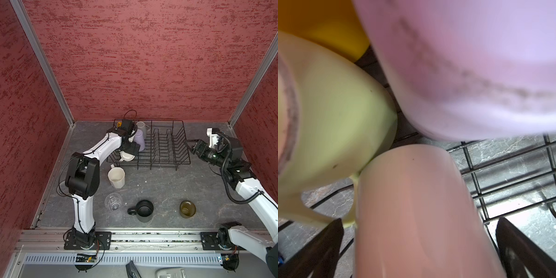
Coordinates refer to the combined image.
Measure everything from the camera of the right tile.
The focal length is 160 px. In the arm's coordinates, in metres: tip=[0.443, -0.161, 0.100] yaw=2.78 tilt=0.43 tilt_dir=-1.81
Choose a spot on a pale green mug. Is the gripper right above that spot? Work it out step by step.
Pale green mug: pixel (333, 103)
Going straight down, the gripper lands at: (417, 228)
Gap right in the picture ~ -0.036 m
Gap up in the picture ~ 0.066 m
Picture right, in the arm's axes = (cos(yaw), sin(yaw)) = (cos(2.78), sin(2.78)) = (-0.935, 0.354)
Picture up, in the arm's axes = (-sin(yaw), cos(yaw)) = (-0.354, -0.935)
Move = gap right * picture right + gap up * picture up = -0.036 * (-0.935, 0.354) + 0.066 * (-0.354, -0.935) = (0.010, -0.074) m
New position = tip + move = (0.443, -0.161) + (0.010, -0.074) = (0.453, -0.235) m
Distance to move = sqrt(0.010**2 + (-0.074)**2) = 0.075 m
Lined up (within 0.02 m)? 0.075 >= 0.02, so no
